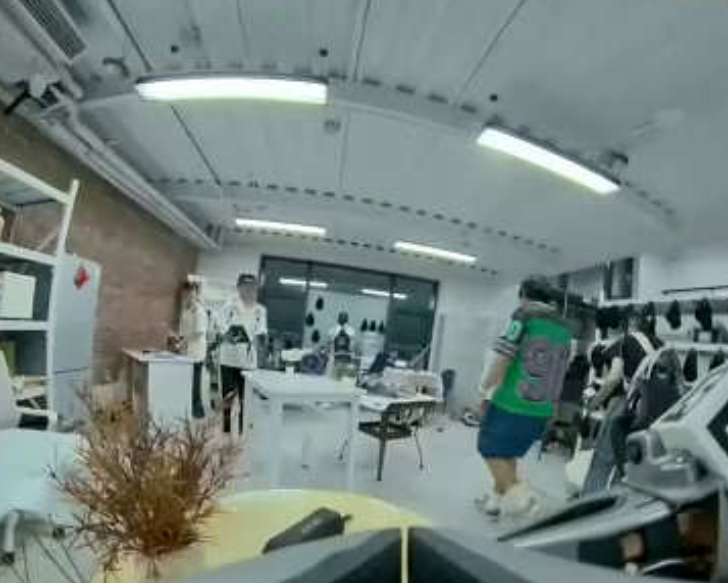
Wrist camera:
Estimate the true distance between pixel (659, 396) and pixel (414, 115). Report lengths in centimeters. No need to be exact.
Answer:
My estimate is 219 centimeters.
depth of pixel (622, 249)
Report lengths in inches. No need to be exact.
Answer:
About 136 inches from the camera.
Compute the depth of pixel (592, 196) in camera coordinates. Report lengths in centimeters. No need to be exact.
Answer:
Its depth is about 268 centimeters.
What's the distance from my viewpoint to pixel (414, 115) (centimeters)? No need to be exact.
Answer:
I'd say 211 centimeters.
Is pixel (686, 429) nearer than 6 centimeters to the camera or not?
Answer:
No
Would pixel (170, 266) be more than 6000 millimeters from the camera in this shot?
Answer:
No
